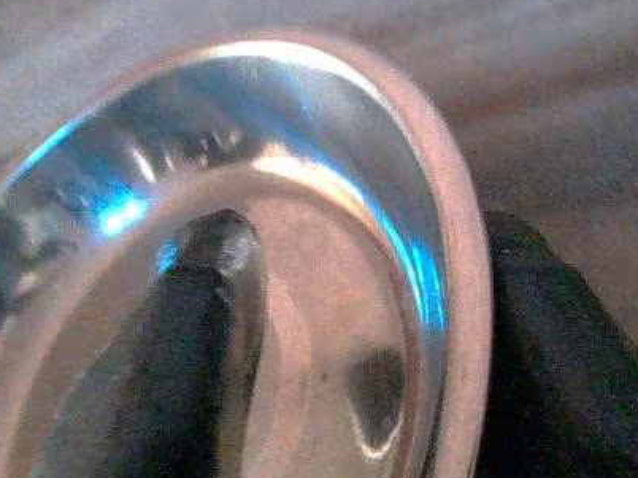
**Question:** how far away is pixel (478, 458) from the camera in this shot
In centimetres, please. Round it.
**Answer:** That's 7 cm.

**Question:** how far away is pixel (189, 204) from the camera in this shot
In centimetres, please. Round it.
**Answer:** Roughly 18 cm from the viewpoint.

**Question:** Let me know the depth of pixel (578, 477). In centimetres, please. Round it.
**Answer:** Depth: 6 cm.

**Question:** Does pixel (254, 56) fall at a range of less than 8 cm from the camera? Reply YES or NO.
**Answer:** NO

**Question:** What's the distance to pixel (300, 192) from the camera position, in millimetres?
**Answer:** 150 mm, roughly.

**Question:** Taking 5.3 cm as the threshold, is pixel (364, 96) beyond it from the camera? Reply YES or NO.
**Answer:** YES

